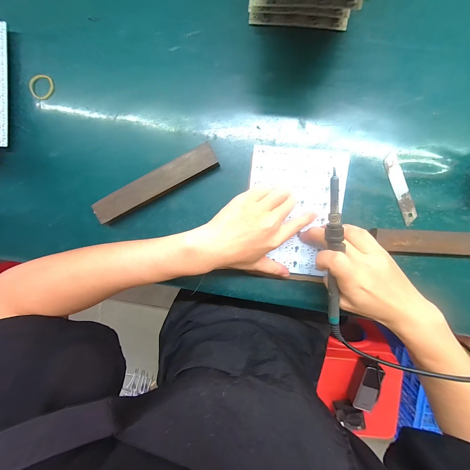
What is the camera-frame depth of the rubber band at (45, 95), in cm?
32.0
